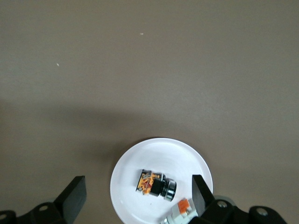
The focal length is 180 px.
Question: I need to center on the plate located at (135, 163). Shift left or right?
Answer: Left.

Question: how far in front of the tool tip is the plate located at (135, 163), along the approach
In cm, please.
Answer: 16.6 centimetres.

